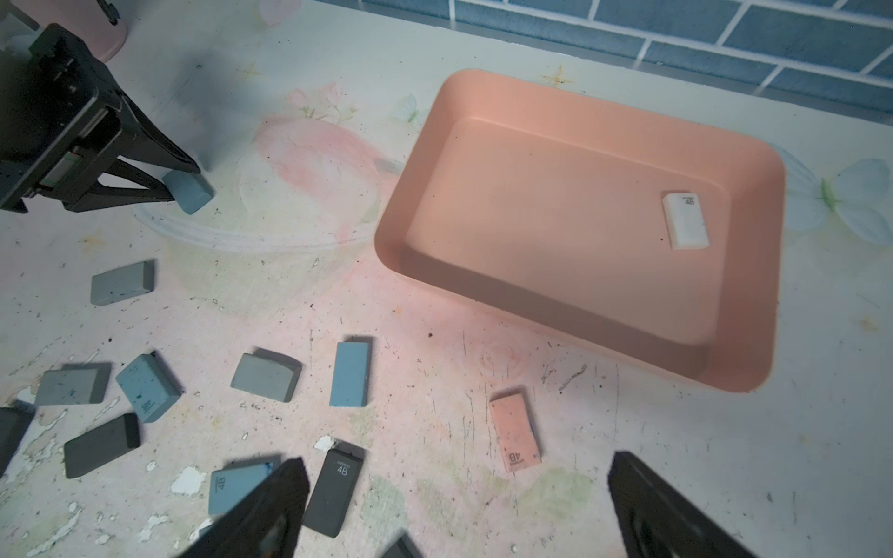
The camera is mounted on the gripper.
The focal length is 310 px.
more remote of the speckled pink eraser at (516, 440) and the white eraser at (686, 225): white eraser
object length the white eraser at (686, 225) (inches): 1.8
approx. length of the blue eraser at (150, 390) (inches): 1.9
width of the speckled pink eraser at (516, 440) in scene (inches): 0.9
estimated width of the white eraser at (686, 225) (inches): 1.1
distance camera to the blue eraser at (150, 390) (inches): 9.4
3D dist the blue eraser at (150, 390) to the white eraser at (686, 225) (inches): 17.4
